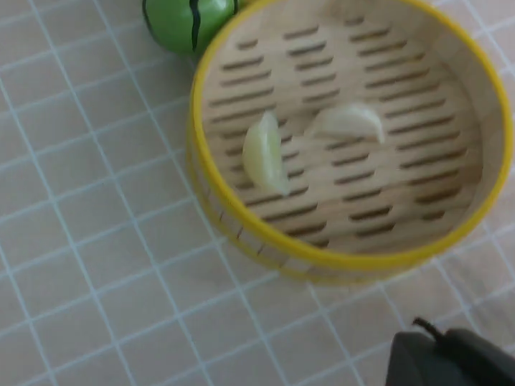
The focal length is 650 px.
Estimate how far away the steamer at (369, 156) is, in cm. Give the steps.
Physical span ≈ 21.2 cm
Edges: (228, 23), (458, 240)
Span in pixels = √((458 − 228)² + (240 − 23)²) = 316 px
Depth = focal length × physical span / span in pixels = 650 × 21.2 / 316 = 43.6 cm
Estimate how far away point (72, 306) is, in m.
0.457
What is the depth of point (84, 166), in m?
0.488
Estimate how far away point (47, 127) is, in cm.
49.5
